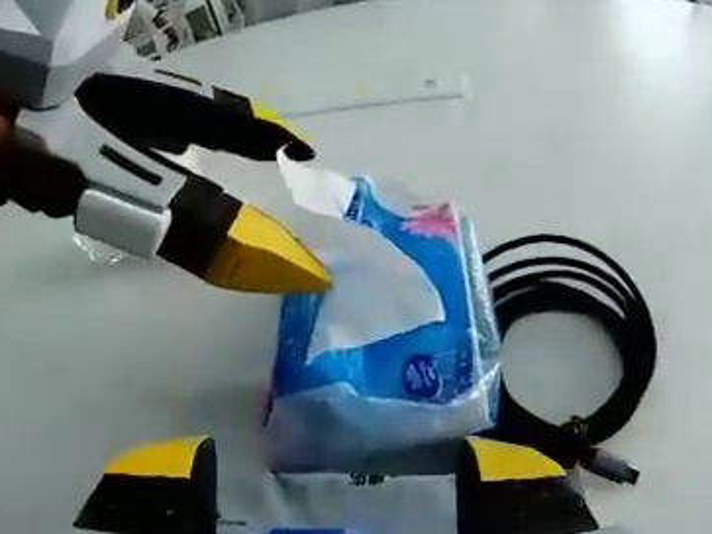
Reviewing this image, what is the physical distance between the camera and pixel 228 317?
257mm

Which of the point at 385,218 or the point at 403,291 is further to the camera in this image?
the point at 385,218

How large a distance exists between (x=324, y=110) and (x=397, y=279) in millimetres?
335

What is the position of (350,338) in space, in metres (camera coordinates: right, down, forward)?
(-0.002, 0.025, 0.145)

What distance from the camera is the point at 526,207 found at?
268 millimetres

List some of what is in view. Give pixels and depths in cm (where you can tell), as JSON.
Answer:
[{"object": "cable", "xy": [587, 340]}, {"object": "tissue pack", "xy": [381, 330], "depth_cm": 14.2}]

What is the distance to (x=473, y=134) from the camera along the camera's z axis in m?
0.342

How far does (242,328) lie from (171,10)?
3.857 m

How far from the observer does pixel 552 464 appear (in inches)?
3.28

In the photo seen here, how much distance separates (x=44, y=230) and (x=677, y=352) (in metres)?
0.626

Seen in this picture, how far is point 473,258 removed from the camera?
0.641 feet

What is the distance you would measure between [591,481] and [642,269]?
13.5 cm

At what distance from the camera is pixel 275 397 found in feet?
0.485

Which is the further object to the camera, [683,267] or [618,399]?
[683,267]

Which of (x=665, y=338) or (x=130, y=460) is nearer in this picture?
(x=130, y=460)

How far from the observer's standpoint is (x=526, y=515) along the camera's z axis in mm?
68

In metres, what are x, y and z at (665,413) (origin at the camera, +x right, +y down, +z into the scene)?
(0.154, 0.072, 0.154)

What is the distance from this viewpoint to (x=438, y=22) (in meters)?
0.610
